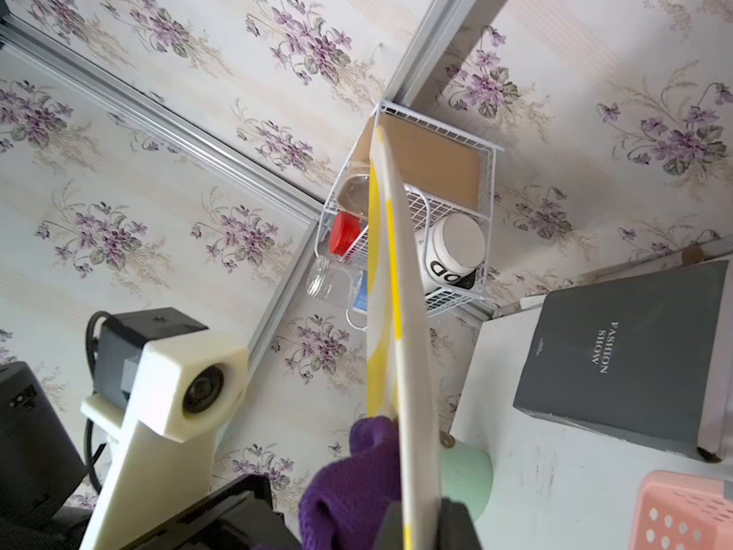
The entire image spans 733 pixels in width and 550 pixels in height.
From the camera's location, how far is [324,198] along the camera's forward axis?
830 mm

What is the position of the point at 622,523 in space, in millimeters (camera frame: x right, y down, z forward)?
(260, 234, 399)

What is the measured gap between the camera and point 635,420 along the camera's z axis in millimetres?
394

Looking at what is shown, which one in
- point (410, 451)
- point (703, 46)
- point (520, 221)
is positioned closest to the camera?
point (410, 451)

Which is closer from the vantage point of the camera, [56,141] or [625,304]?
[625,304]

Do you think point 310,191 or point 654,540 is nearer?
point 654,540

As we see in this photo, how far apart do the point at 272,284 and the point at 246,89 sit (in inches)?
12.35

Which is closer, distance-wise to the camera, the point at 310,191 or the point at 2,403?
the point at 2,403

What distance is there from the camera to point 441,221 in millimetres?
457

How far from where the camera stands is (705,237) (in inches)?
18.53

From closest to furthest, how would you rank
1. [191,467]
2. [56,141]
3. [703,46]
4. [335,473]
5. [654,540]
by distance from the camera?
[335,473]
[191,467]
[654,540]
[703,46]
[56,141]

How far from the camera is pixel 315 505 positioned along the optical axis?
0.121m

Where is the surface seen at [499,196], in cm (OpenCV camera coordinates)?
(19.6, -10.7, 60.4)

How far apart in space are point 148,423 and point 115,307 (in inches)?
26.04

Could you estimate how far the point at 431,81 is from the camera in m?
0.496

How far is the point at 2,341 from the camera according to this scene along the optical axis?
0.683 m

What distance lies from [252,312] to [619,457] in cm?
61.1

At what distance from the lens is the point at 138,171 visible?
0.782m

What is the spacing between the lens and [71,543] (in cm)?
19.4

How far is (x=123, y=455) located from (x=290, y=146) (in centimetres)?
63.2

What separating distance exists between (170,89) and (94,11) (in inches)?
4.82

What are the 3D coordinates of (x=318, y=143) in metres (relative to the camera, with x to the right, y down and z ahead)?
(-0.071, -0.194, 0.696)

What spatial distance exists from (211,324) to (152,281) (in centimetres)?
11.3
